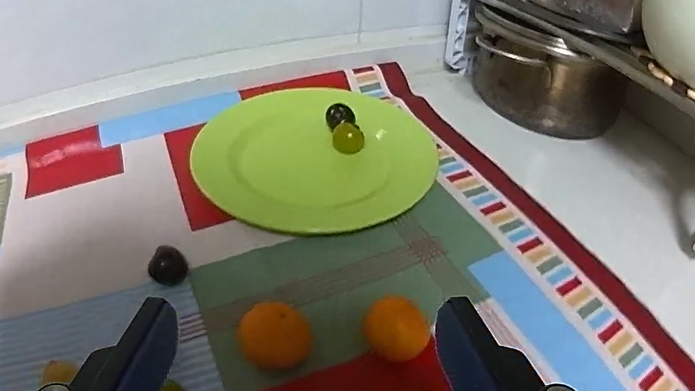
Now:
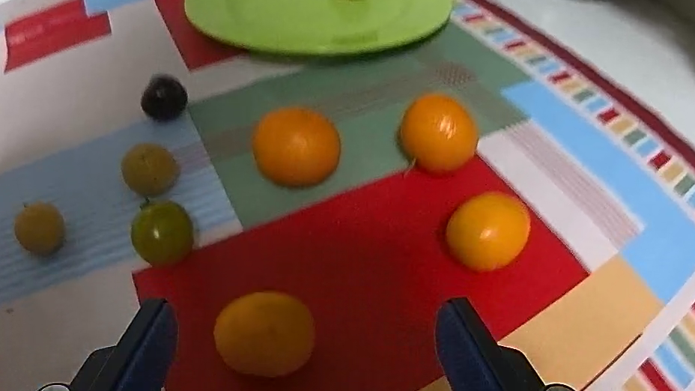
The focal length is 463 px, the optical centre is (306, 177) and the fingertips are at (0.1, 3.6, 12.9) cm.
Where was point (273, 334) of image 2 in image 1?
out of view
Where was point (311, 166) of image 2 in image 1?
[285, 360]
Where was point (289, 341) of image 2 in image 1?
out of view
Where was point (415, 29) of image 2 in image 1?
[396, 207]
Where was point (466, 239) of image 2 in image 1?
out of view
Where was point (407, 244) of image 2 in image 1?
out of view
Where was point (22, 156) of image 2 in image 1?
[41, 299]
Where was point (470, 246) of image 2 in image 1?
out of view
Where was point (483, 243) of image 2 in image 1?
out of view
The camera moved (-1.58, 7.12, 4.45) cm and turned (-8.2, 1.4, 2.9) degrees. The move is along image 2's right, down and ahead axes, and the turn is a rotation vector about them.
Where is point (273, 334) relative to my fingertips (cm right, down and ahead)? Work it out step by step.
Match in image 1: out of view, so can't triangulate
Depth by eye ≈ 14.8 cm
Right of the camera ≈ -1.1 cm
Down from the camera ≈ 5.2 cm
Offset = (right, down, depth) − fingertips = (-1.1, 5.2, 14.8) − (0.1, 3.6, 12.9) = (-1.2, 1.6, 1.9) cm
Between the fingers? no
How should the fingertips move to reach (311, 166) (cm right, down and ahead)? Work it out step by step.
Match in image 1: (285, 360)
Lens distortion: too large to triangulate
Depth by eye ≈ 21.1 cm
Right of the camera = (x − centre x) × depth ÷ focal length = (311 − 306) × 21.1 ÷ 463 = 0.2 cm
Down from the camera = (y − centre y) × depth ÷ focal length = (166 − 177) × 21.1 ÷ 463 = -0.5 cm
Offset = (right, down, depth) − fingertips = (0.2, -0.5, 21.1) − (0.1, 3.6, 12.9) = (0.1, -4.1, 8.2) cm
Between the fingers? no
